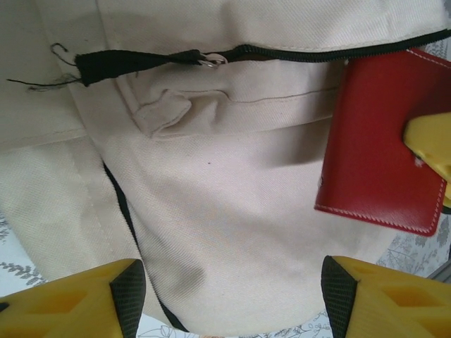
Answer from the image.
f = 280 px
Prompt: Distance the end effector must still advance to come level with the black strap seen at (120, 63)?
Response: about 50 mm

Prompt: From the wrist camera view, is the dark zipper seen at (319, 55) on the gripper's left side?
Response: nope

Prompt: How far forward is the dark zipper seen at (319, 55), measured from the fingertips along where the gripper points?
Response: about 78 mm

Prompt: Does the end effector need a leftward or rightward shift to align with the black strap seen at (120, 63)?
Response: left

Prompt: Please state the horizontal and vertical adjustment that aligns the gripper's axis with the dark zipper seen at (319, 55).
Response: 44 mm to the right / 63 mm up

